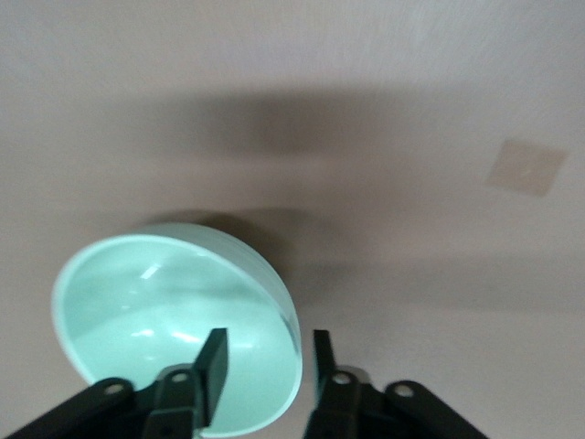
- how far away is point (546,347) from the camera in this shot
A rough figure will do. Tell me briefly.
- Its depth is about 21 cm.
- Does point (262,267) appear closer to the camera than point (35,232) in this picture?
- yes
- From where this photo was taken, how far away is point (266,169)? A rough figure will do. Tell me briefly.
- 19 cm.
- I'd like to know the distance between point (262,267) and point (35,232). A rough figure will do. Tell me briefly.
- ~17 cm
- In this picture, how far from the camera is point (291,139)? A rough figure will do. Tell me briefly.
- Point (291,139) sits about 18 cm away.
